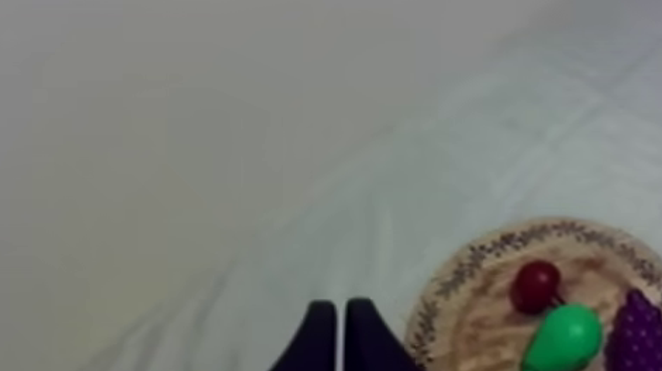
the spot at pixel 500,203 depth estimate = 0.663 m.
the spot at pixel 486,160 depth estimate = 0.715 m.
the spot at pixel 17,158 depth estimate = 0.507 m.
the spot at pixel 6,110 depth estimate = 0.479 m.
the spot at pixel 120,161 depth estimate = 0.582 m.
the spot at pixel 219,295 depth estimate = 0.698 m.
